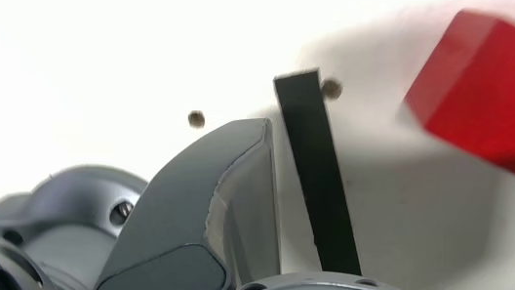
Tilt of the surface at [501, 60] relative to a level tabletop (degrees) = 8
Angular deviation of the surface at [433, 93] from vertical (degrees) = 1
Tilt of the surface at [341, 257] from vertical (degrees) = 90
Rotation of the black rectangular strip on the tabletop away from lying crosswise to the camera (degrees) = 74
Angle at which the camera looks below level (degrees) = 65
